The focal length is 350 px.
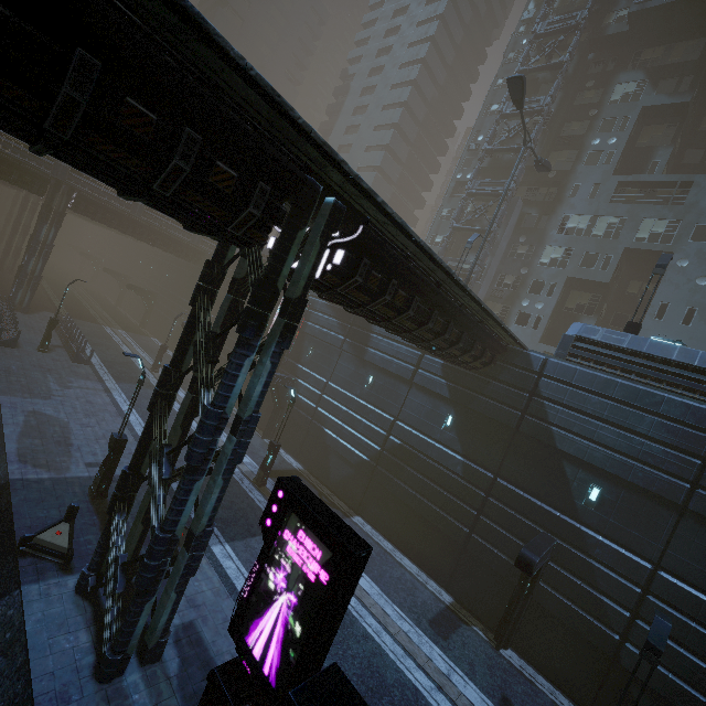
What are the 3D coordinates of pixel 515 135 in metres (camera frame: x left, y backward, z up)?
(-15.11, -32.78, 20.23)

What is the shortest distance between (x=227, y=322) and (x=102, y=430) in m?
13.1

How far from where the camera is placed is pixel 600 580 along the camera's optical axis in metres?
13.3

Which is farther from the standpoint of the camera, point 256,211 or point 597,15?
point 597,15

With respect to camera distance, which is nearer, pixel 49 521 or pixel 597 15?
pixel 49 521

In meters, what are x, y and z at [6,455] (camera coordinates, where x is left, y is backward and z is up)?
(13.35, -13.59, -3.93)

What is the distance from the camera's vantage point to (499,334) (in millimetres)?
16656

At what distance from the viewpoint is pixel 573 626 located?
13453mm

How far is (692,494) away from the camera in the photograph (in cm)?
1256

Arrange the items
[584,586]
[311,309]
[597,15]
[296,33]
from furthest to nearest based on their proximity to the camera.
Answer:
[296,33]
[597,15]
[311,309]
[584,586]

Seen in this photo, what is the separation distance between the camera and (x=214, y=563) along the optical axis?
12.6 m

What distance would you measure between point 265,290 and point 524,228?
106 feet

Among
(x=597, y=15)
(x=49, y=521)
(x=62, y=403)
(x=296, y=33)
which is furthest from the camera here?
(x=296, y=33)

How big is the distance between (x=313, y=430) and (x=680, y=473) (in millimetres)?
18199

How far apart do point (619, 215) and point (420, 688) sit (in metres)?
33.5

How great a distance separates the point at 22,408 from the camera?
55.8 feet

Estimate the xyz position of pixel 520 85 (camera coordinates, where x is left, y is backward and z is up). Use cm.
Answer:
(-925, -1955, 1481)

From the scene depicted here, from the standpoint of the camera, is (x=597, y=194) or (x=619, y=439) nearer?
(x=619, y=439)

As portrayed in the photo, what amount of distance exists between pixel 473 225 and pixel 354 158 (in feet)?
80.0

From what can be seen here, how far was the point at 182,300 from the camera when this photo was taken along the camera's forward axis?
40.8 m

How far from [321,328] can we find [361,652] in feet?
60.7

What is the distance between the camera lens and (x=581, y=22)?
3111 cm

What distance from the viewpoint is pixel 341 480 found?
857 inches
